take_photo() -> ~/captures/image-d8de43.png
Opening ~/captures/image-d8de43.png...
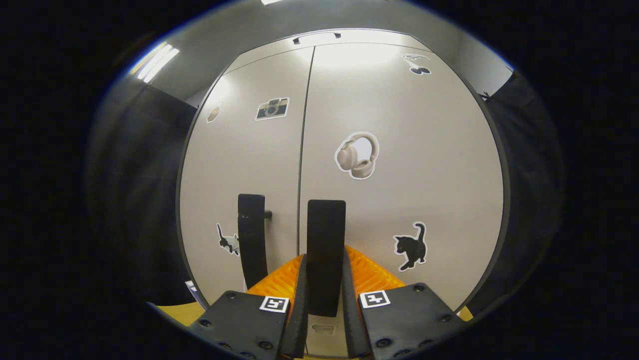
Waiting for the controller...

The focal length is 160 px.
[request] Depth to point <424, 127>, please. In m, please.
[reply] 0.142 m
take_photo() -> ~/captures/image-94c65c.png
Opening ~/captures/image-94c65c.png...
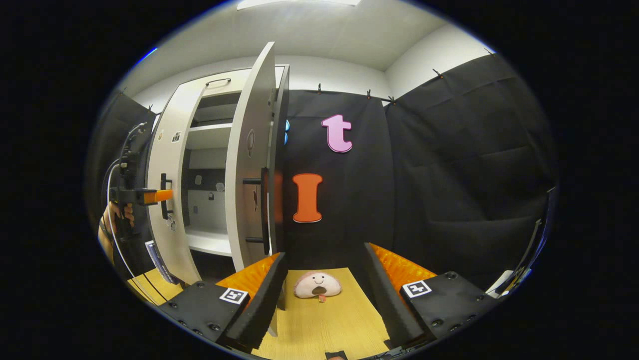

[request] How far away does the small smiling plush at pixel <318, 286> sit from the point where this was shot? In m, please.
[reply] 0.482 m
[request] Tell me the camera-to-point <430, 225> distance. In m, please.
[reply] 0.642 m
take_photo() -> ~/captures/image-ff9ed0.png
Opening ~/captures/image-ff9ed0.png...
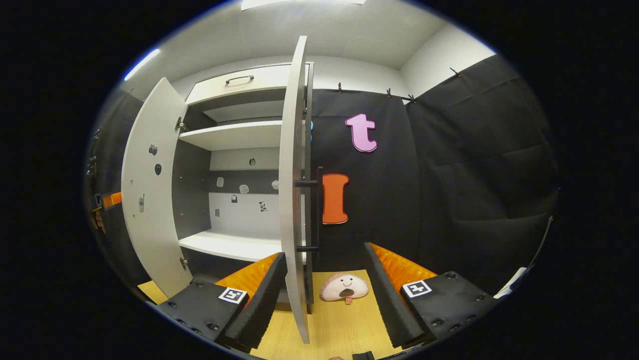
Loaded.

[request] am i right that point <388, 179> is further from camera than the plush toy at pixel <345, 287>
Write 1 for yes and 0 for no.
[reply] 1
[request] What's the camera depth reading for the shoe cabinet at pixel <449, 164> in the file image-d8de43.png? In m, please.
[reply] 0.129 m
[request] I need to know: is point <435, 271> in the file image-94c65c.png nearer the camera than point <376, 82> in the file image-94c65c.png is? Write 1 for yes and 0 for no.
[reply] 1
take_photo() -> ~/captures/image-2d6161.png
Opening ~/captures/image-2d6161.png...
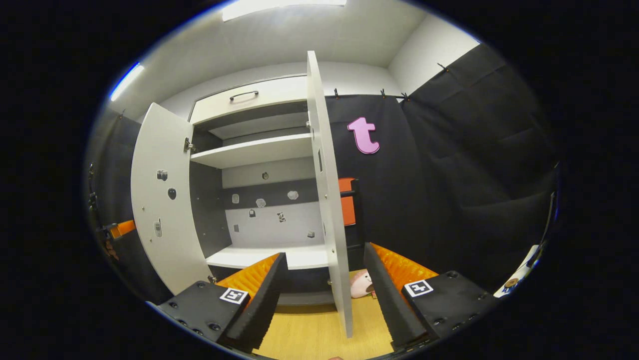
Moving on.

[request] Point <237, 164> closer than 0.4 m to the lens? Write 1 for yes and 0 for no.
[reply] 0
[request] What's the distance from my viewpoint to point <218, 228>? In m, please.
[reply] 0.505 m
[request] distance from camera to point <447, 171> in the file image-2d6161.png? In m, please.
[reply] 0.686 m
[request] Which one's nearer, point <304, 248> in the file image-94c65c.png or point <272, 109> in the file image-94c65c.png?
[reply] point <272, 109> in the file image-94c65c.png
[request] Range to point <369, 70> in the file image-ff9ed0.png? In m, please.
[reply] 1.295 m
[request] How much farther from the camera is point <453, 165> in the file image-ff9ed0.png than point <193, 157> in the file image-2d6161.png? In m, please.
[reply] 0.232 m
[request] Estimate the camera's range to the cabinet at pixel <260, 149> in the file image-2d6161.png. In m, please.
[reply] 0.434 m
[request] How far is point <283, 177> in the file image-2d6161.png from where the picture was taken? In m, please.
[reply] 0.612 m
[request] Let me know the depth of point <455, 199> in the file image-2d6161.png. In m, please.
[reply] 0.634 m
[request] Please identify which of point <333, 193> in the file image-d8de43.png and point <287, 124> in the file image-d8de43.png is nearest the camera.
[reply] point <333, 193> in the file image-d8de43.png
